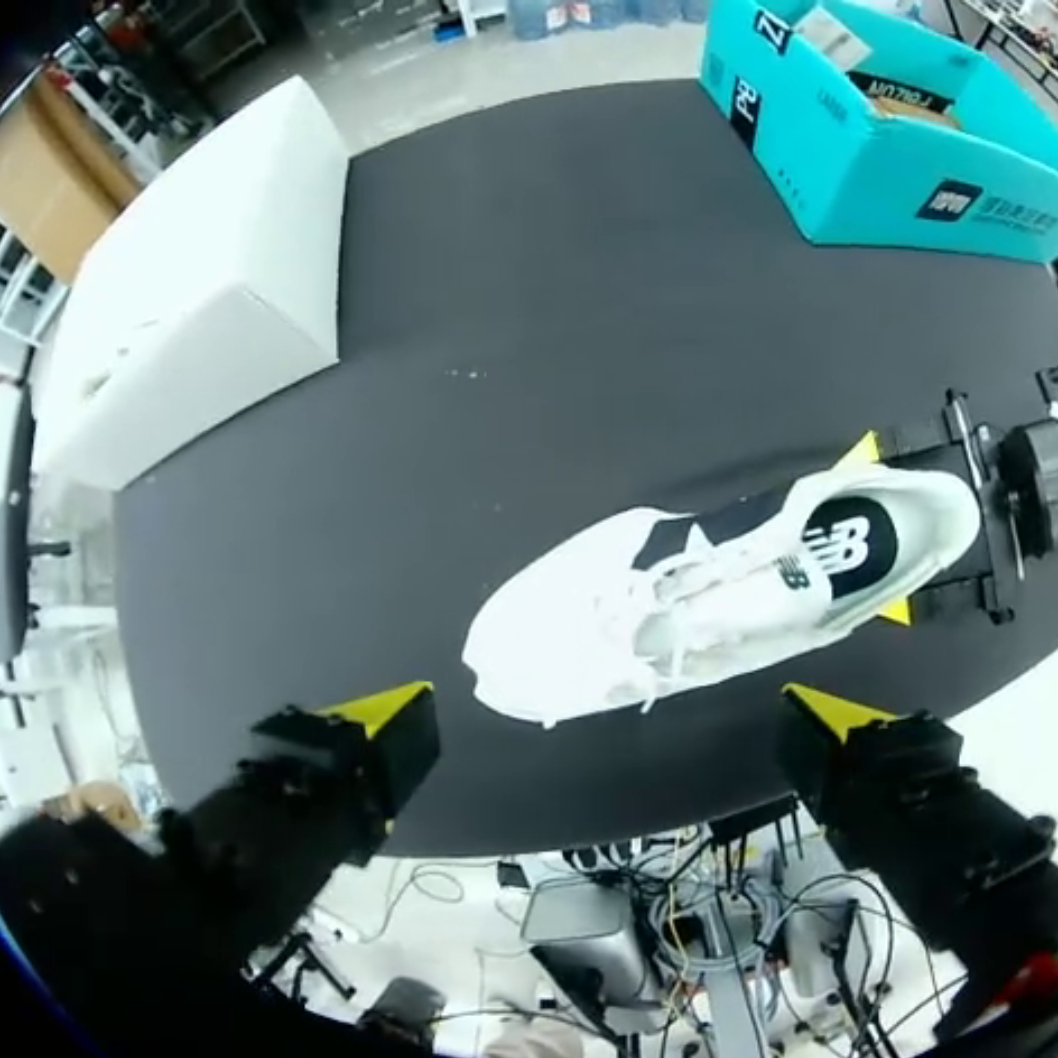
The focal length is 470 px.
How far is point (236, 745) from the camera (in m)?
0.301
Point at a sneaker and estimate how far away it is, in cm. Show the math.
Pixel: (637, 617)
Endpoints: (697, 514), (750, 672)
Span in the image = sqrt((750 - 697)**2 + (672 - 514)**2) = 167 px
Real span ~ 8.7 cm
Distance from the camera = focal length * real span / span in the image = 470 * 8.7 / 167 = 24.5 cm
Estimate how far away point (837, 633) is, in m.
0.211
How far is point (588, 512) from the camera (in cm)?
30.6
